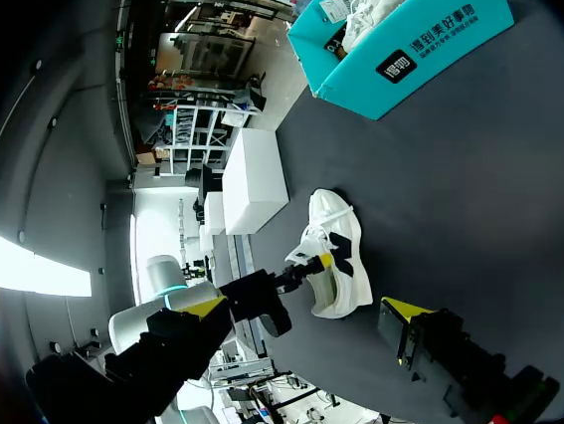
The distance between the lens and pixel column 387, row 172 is 13.8 inches.
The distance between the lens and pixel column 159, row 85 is 94.7 inches.
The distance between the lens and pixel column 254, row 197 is 25.1 inches.
